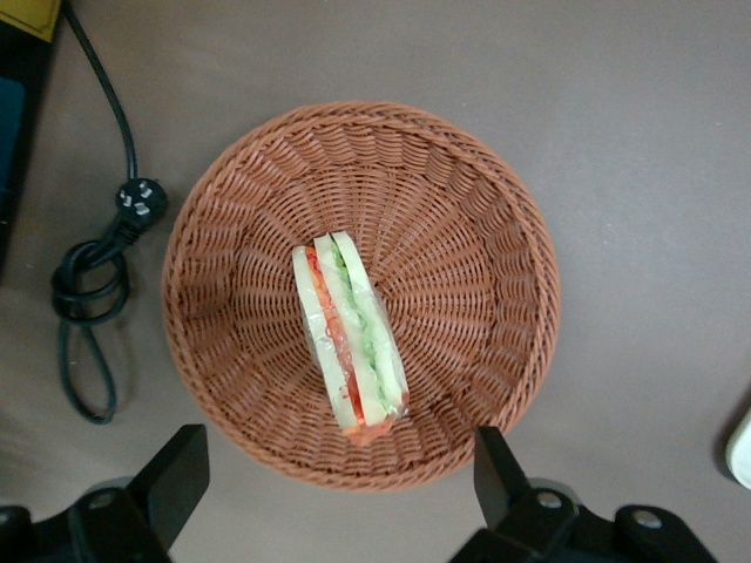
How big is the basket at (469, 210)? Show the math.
Physical size: about 29.0 cm
Edge pixels: (163, 296), (559, 296)
Apparent size = 559 - 163 = 396 px
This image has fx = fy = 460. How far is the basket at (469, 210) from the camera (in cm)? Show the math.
Depth = focal length * physical size / apparent size = 460 * 29.0 / 396 = 33.7 cm
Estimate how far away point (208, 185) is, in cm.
32.1
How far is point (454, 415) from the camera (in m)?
0.372
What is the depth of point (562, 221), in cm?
37.1
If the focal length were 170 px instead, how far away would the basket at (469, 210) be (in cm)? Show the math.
Depth = focal length * physical size / apparent size = 170 * 29.0 / 396 = 12.4 cm
